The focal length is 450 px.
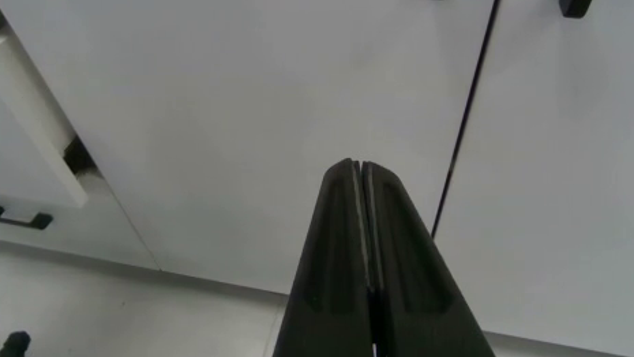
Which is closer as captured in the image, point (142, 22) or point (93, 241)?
point (142, 22)

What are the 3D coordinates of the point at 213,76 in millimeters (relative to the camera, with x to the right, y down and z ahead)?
(-89, -88, 393)

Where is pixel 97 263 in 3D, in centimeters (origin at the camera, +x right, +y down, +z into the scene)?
(-40.7, 16.0, 83.7)

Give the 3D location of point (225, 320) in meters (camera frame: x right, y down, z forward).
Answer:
(-0.154, 0.244, 0.760)

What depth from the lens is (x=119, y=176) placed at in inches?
21.08

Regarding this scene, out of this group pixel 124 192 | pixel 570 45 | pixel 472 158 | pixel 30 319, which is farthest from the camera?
pixel 30 319

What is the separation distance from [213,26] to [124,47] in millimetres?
89

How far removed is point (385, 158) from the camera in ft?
1.403

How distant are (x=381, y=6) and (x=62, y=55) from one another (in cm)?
28.9

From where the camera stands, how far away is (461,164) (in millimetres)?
416

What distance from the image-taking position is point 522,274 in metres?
0.531

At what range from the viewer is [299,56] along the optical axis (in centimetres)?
36.0

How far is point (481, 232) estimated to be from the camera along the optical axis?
48.6cm

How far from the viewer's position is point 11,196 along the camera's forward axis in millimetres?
626

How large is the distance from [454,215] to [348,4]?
25.8cm

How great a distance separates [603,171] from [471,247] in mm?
170

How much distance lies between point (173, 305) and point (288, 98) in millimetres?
532

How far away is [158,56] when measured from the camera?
1.271 feet

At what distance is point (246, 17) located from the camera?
1.126 ft

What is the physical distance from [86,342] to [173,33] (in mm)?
604

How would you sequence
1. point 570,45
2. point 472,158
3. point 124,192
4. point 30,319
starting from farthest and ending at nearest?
point 30,319, point 124,192, point 472,158, point 570,45

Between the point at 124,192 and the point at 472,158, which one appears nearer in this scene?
the point at 472,158

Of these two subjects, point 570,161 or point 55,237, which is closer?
point 570,161
